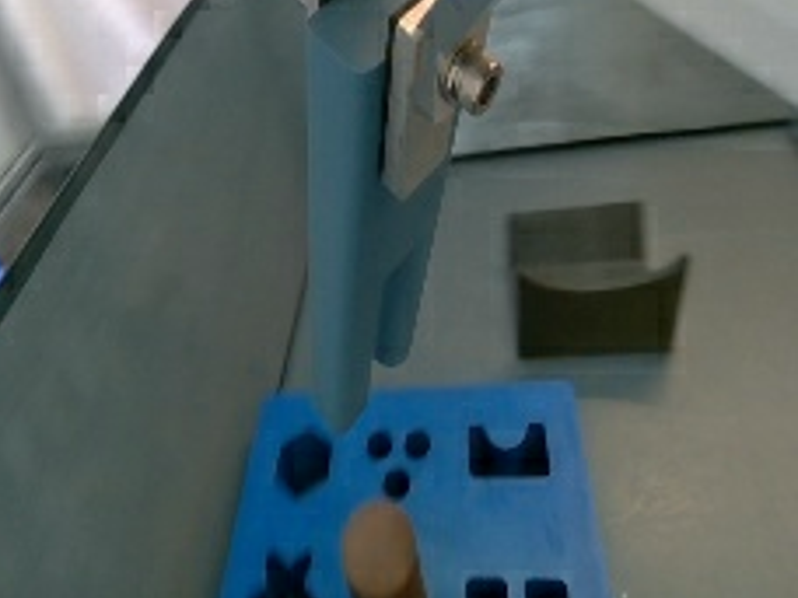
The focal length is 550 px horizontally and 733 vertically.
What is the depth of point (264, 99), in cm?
66.0
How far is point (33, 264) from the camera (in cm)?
40.1
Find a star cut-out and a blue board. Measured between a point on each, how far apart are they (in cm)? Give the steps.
Star cut-out: at (285, 585), depth ≈ 34.0 cm
Blue board: at (491, 480), depth ≈ 35.2 cm
Gap in the image plane ≈ 13.9 cm
Depth gap = 35.2 − 34.0 = 1.2 cm
Distance = √(gap in the image plane² + depth gap²) = √(13.9² + 1.2²) = 14.0 cm
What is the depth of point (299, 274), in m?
0.572
